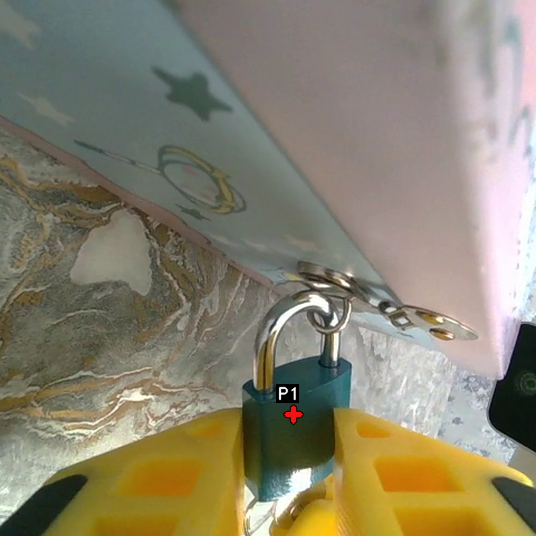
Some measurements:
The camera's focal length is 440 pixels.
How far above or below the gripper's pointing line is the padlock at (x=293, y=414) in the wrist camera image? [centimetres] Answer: up by 0.9 centimetres
